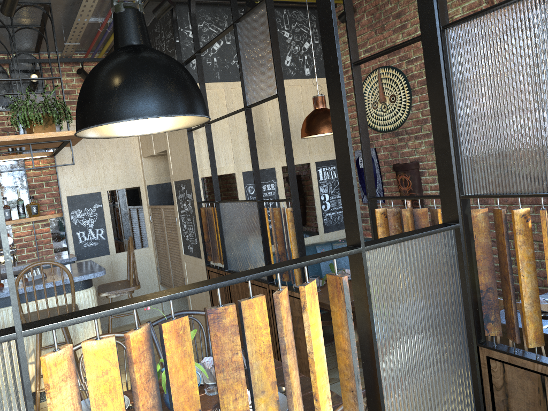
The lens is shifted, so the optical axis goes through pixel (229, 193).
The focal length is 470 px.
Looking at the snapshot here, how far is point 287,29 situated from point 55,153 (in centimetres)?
279

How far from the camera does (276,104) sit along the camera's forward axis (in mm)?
4790

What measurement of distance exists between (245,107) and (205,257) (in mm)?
1656

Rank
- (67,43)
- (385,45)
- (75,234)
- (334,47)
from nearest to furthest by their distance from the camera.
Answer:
(334,47) → (385,45) → (67,43) → (75,234)

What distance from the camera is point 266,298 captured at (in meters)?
3.43

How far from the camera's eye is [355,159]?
499cm

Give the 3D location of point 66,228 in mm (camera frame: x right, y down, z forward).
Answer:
(-1893, 412, 5476)

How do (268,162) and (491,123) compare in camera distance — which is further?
(268,162)

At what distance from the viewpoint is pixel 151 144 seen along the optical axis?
540 cm

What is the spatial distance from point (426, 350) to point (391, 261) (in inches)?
10.1

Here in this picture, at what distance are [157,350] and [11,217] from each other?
334 cm

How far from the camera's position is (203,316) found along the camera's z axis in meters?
4.66

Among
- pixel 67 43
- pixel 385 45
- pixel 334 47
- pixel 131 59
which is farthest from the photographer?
pixel 67 43

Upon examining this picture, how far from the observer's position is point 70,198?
18.1 feet

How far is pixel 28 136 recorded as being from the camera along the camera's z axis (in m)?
3.74

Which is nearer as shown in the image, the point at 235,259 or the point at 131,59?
the point at 131,59

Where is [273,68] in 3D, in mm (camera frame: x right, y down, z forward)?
(274, -781, 2958)

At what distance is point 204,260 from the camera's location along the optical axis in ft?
14.5

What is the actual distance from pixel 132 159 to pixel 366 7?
315 cm

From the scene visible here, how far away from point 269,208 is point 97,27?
9.63 ft

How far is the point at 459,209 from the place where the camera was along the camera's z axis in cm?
122

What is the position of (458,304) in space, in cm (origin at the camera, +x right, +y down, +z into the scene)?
(60, 29, 124)
